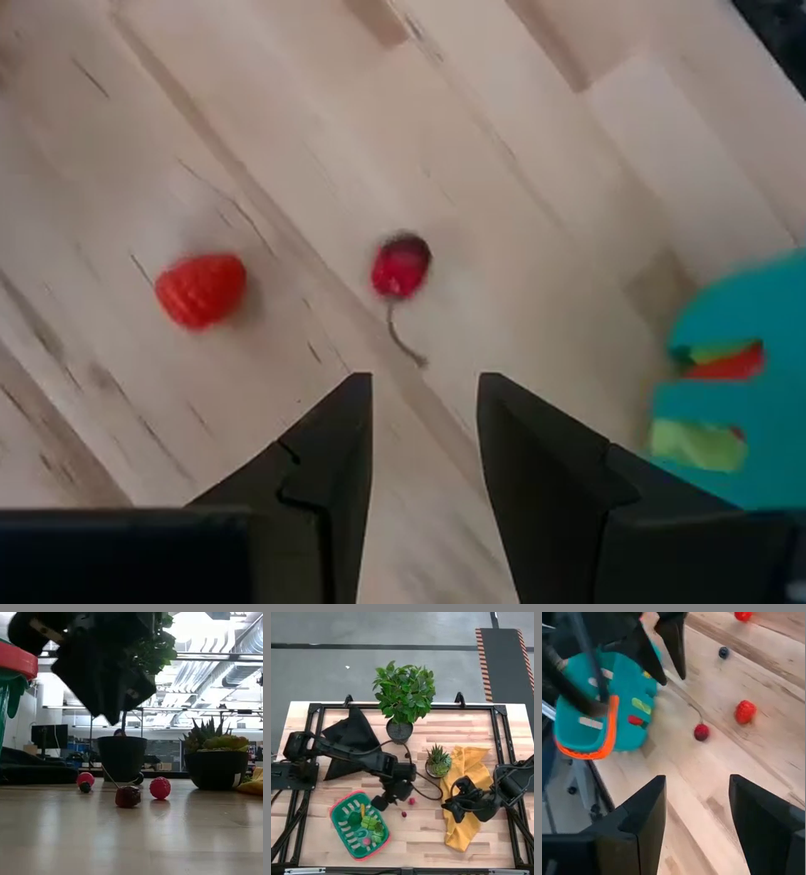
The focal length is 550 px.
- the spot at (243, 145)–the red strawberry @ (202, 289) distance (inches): 2.3
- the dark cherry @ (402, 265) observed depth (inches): 7.1
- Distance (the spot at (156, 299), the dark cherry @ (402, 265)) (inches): 3.2
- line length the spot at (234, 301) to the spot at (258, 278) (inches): 0.6
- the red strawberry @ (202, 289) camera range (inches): 6.3
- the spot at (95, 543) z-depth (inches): 1.4
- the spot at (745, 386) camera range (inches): 6.1
